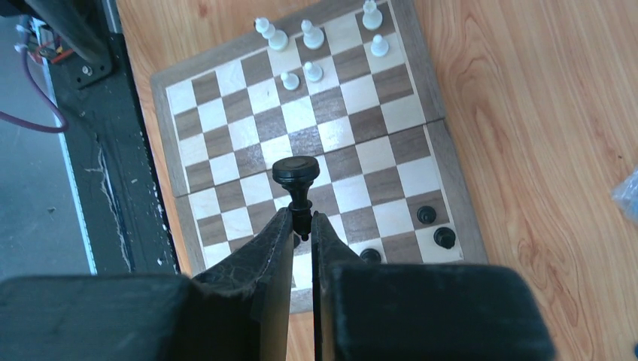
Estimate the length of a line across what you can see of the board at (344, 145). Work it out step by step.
Real span ≈ 28.5 cm
Opposite edges: (171, 187), (444, 122)
Span in pixels = √((444 − 171)² + (187 − 122)²) = 281 px
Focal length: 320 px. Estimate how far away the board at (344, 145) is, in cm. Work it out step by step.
Depth = focal length × real span ÷ span in pixels = 320 × 28.5 ÷ 281 = 32.5 cm
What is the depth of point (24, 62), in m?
0.442
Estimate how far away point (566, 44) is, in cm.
27.5
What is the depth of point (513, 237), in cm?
28.6
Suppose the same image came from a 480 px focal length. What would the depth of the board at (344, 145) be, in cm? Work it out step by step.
Depth = focal length × real span ÷ span in pixels = 480 × 28.5 ÷ 281 = 48.7 cm
